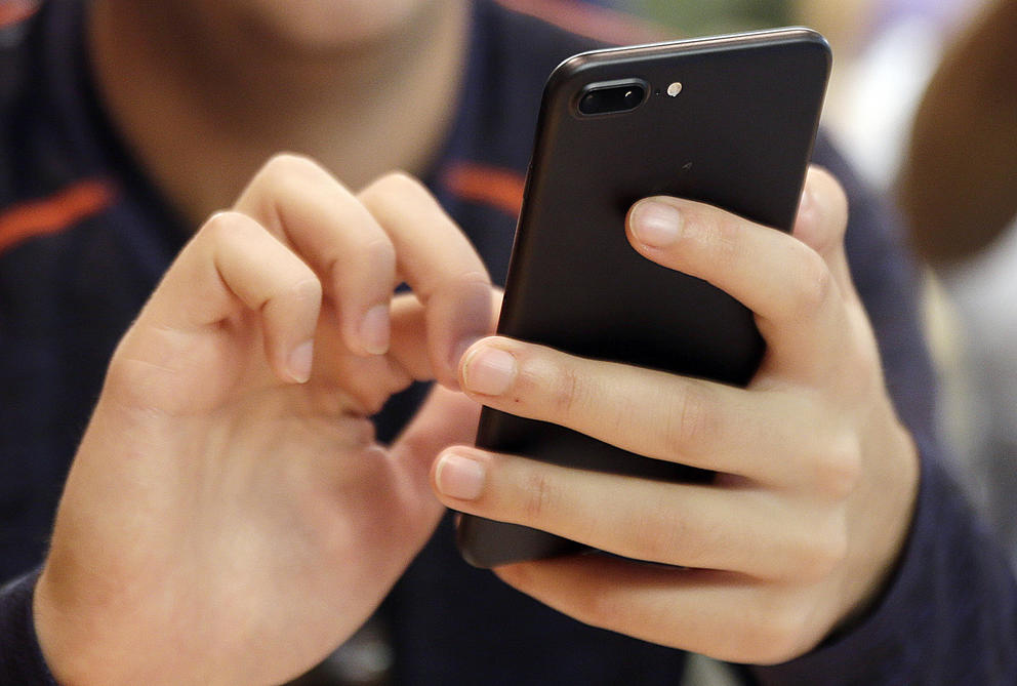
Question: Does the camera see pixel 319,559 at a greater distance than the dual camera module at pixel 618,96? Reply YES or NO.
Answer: YES

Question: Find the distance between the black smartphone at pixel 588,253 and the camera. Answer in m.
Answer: 0.371 metres

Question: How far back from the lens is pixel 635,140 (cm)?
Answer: 35.7 centimetres

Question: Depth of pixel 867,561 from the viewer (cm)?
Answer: 43.8 centimetres

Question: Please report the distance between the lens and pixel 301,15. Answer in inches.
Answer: 20.4 inches

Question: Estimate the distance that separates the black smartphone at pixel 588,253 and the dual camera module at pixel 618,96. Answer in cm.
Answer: 4.6 centimetres

